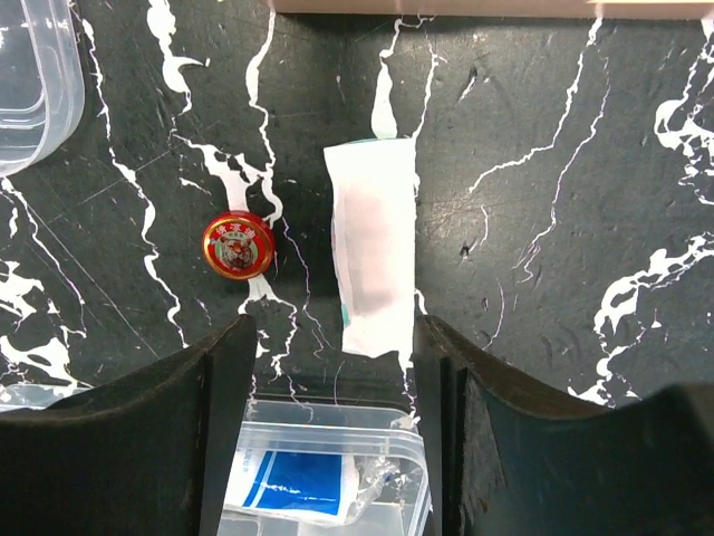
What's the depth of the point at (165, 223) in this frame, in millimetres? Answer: 163 mm
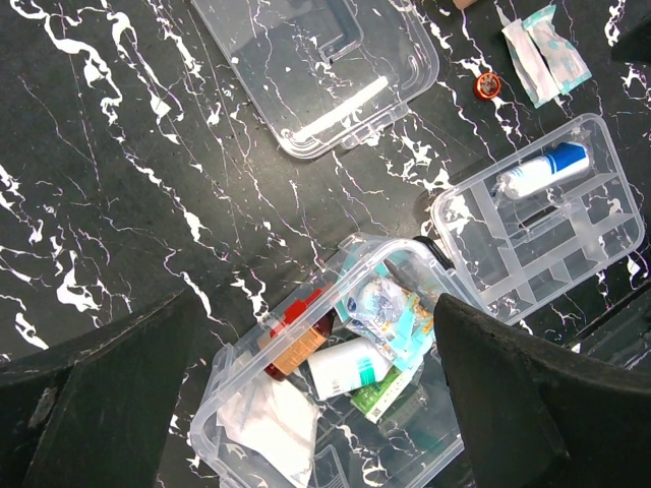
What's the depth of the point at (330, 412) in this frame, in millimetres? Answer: 415 mm
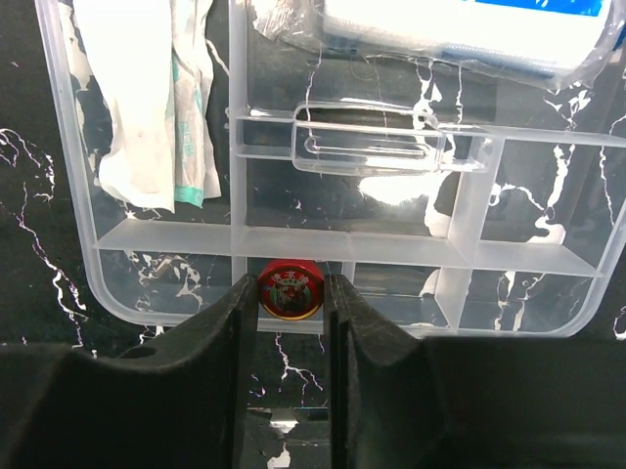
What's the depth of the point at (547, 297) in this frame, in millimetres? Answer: 183 mm
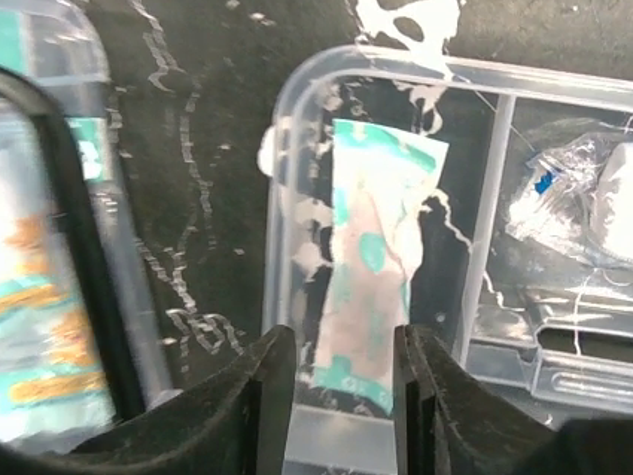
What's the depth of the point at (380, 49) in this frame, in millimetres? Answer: 167 mm
